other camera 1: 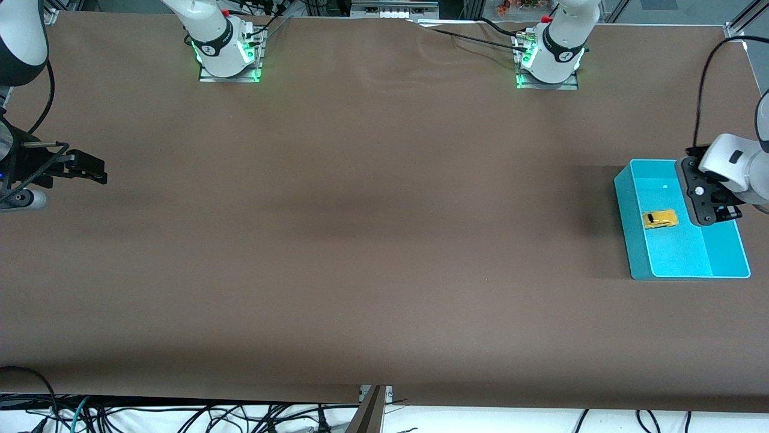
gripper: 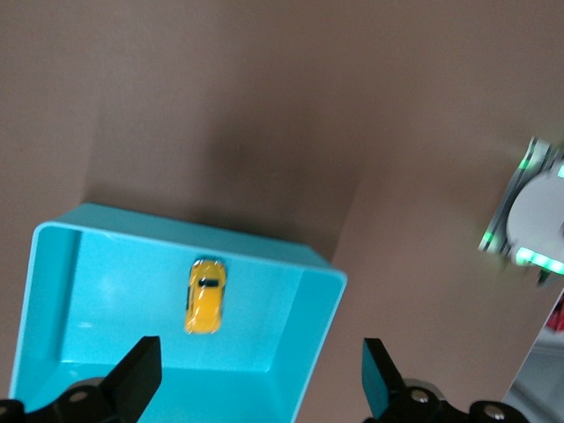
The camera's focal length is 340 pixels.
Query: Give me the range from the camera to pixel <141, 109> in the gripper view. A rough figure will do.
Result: ~379 millimetres
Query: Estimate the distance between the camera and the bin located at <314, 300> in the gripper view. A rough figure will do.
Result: ~456 millimetres
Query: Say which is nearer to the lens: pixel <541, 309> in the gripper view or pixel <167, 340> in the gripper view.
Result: Pixel <167, 340> in the gripper view
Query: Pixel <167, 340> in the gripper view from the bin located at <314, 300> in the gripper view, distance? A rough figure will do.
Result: ~211 millimetres
